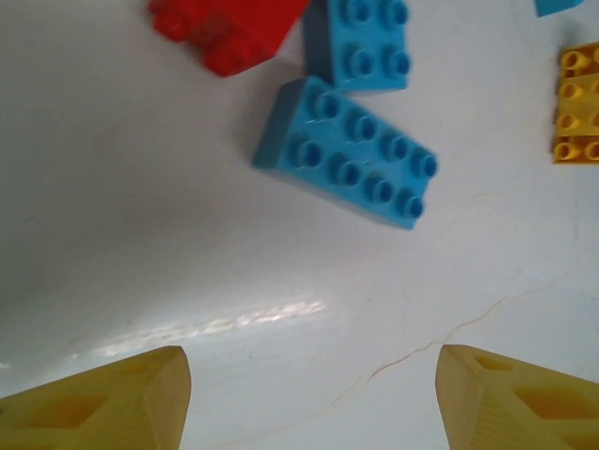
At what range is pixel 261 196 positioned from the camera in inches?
5.55

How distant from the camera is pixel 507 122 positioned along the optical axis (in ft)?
0.663

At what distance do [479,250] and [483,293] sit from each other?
2.5cm

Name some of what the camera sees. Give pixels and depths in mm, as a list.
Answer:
- blue brick (346, 152): 133 mm

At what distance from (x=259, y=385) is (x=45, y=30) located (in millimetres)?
132

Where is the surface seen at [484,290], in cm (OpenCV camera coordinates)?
(9.9, 3.5, 21.3)

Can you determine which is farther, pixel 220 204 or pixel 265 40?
pixel 220 204

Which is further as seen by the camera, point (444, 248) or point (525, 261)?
point (525, 261)

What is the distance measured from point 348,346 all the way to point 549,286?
6.00 inches

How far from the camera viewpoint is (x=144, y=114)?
11.9cm

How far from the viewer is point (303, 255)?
6.04 inches

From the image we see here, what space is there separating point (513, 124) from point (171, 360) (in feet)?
0.654

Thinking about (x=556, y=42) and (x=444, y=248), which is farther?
(x=556, y=42)

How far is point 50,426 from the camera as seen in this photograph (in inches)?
2.59

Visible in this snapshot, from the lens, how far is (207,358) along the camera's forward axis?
140 millimetres

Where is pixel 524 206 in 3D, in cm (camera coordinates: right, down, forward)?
(12.5, -1.0, 22.0)

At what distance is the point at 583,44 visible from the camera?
22.6cm

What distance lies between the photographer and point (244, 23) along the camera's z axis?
0.098 meters
